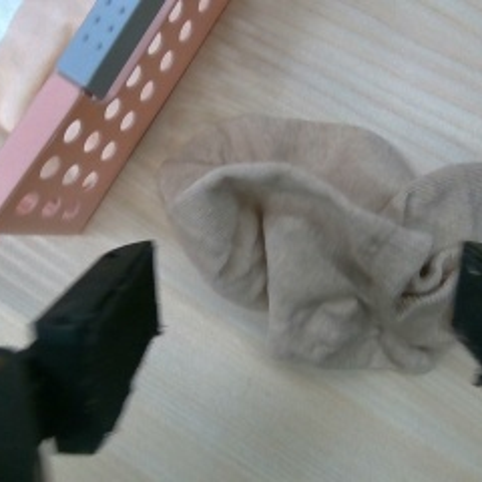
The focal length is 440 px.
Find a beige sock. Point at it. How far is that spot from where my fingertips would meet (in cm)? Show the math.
Where the fingertips would meet: at (302, 266), depth ≈ 11.2 cm
Beige sock: at (320, 235), depth ≈ 17.0 cm
Forward = object depth - fingertip depth = 17.0 - 11.2 = 5.8 cm
Right of the fingertips ≈ 1.1 cm
Down from the fingertips ≈ -0.8 cm
Distance = √(forward² + right² + down²) = √(5.8² + 1.1² + (-0.8)²) = 6.0 cm
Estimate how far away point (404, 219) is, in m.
0.17
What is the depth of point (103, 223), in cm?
20.4
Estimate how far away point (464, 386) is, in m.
0.19
